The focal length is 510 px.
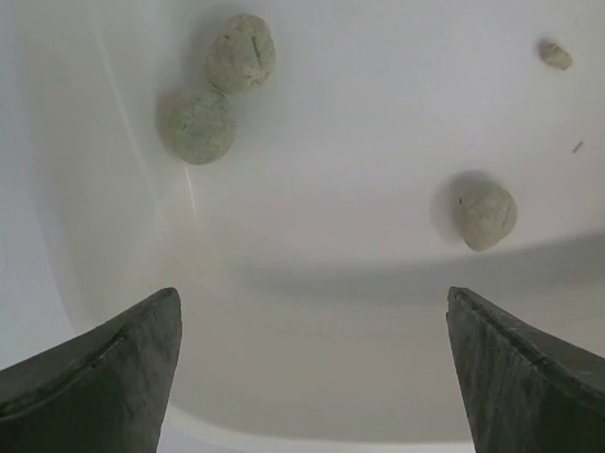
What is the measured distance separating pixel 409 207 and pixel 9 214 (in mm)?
206

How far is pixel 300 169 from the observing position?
25.0cm

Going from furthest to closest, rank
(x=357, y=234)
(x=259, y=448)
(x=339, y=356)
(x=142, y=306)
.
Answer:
1. (x=357, y=234)
2. (x=339, y=356)
3. (x=259, y=448)
4. (x=142, y=306)

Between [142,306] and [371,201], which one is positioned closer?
[142,306]

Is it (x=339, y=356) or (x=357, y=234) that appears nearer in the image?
(x=339, y=356)

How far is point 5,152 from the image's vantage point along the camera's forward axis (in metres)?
0.26

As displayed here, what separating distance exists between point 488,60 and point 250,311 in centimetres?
17.0

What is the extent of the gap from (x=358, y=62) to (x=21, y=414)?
0.685 ft

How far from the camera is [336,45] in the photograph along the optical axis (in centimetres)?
23.8

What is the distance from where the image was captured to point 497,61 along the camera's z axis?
0.23 metres

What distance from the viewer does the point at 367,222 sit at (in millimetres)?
253

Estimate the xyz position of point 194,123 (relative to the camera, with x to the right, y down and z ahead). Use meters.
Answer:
(-0.049, -0.047, 0.230)

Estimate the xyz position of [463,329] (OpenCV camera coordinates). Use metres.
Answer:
(0.043, 0.028, 0.132)

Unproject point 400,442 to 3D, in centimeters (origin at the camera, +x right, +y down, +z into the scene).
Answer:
(3.6, 7.9, 18.0)

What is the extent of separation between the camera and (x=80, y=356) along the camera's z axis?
0.310 feet

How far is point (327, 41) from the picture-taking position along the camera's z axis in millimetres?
238

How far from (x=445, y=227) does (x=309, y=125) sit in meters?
0.09

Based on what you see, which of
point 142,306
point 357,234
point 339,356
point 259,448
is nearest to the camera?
point 142,306

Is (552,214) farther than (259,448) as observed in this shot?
Yes

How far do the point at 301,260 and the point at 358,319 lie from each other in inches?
1.67

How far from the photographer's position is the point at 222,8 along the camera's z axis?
0.783 ft

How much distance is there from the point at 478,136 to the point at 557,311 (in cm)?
9.7

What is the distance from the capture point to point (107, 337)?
10.5cm
